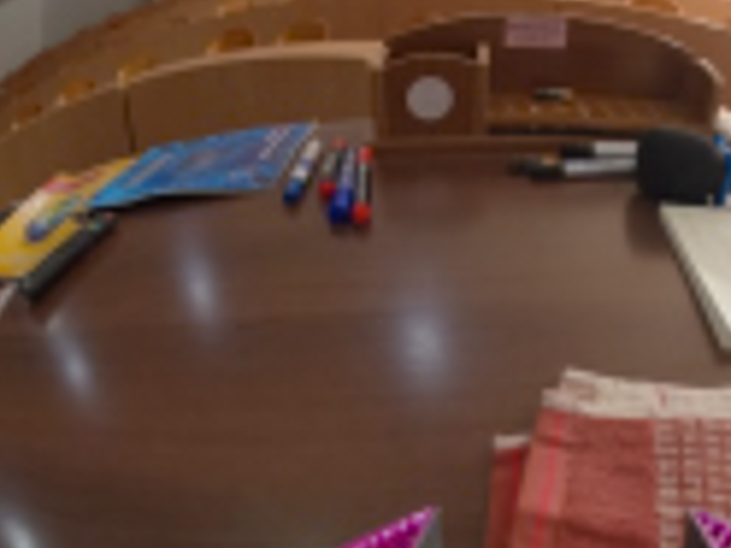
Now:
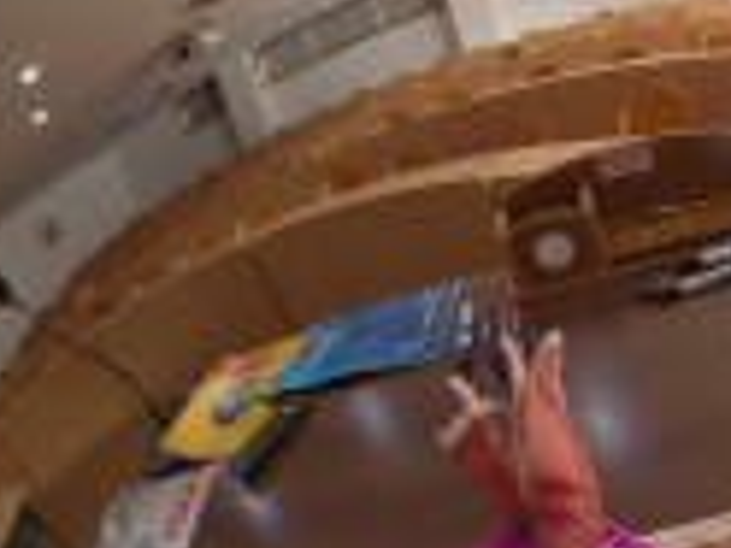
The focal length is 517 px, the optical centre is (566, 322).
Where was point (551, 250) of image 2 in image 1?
[427, 97]
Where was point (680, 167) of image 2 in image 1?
[591, 58]
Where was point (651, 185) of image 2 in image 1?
[555, 66]
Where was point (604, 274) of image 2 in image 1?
[478, 139]
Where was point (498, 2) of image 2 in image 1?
out of view
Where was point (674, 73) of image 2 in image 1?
[593, 14]
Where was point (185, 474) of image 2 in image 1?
out of view
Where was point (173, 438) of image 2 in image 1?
out of view
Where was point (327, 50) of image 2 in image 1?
out of view
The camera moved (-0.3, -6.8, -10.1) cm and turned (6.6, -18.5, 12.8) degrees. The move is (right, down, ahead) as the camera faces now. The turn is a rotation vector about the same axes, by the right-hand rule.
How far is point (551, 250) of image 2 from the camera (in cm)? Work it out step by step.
Same point in image 1: (427, 97)
Lens distortion: too large to triangulate
Depth by eye: about 65.3 cm
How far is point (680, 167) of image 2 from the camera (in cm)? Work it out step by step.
Same point in image 1: (591, 58)
Lens distortion: too large to triangulate
Depth by eye: about 70.3 cm
